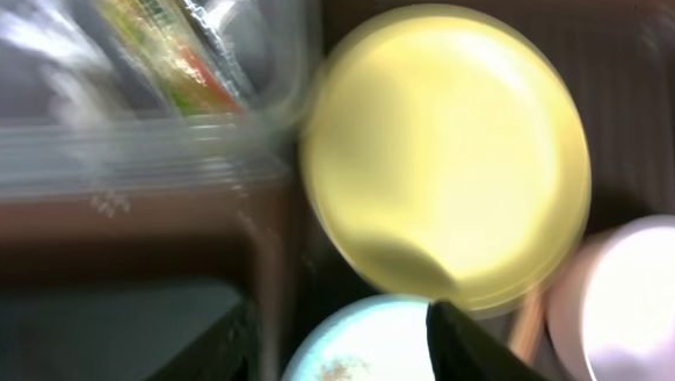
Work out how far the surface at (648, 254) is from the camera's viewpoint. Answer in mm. It's about 243 mm away.
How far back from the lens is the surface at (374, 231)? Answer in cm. 23.6 cm from the camera.
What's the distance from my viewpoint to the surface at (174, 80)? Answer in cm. Looks like 22.4 cm.
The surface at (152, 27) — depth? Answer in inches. Somewhere near 8.5 in.
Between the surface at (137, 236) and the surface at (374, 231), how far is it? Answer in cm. That's roughly 14.1 cm.
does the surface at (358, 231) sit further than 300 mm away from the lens No
